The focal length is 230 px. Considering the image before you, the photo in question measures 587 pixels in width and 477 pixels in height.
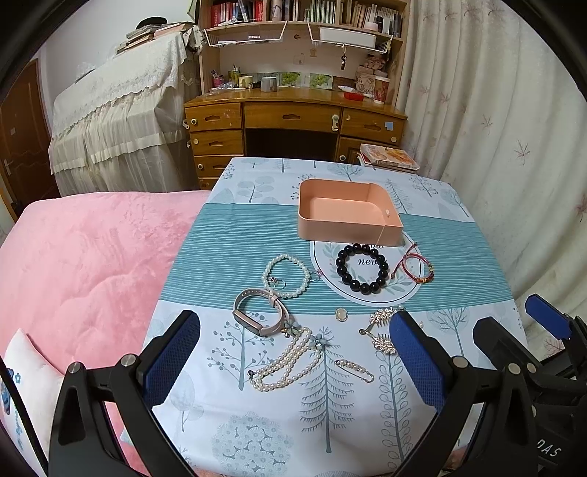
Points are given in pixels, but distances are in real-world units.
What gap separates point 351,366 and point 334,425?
0.257 ft

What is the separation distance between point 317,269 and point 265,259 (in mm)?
82

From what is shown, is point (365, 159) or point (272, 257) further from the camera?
point (365, 159)

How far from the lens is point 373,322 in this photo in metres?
0.284

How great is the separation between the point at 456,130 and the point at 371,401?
922mm

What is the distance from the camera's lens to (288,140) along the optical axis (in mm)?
1383

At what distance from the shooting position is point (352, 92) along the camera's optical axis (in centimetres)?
115.1

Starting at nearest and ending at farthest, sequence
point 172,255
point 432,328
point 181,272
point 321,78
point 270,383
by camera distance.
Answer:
point 270,383
point 432,328
point 181,272
point 172,255
point 321,78

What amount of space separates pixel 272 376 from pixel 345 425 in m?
0.106

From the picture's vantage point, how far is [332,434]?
0.188 metres

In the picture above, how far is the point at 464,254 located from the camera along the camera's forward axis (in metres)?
0.373

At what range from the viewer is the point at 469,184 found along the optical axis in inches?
22.21

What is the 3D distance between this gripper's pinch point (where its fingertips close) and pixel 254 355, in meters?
0.163

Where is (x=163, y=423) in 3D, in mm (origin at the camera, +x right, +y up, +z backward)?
(-156, -212, -178)

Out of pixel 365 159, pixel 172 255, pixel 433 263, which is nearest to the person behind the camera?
pixel 433 263

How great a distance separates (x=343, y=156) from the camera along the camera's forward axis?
1.139m

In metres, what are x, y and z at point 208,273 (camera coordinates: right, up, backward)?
(-0.129, -0.038, -0.332)

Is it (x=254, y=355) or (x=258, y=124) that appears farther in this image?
(x=258, y=124)

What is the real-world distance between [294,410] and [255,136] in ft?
4.446

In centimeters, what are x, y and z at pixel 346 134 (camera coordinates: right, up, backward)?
(28.2, 59.3, -103.7)

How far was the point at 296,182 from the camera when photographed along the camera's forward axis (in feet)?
1.658

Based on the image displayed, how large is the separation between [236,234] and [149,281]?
0.273m

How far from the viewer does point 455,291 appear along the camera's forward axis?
316 mm

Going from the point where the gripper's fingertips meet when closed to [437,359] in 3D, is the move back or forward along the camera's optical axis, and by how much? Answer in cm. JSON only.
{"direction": "back", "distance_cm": 6.4}

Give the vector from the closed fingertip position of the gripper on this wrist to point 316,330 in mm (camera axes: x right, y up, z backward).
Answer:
(32, -71, -148)

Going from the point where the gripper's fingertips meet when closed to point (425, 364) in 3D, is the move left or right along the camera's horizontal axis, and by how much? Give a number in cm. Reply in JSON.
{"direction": "right", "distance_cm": 5.4}
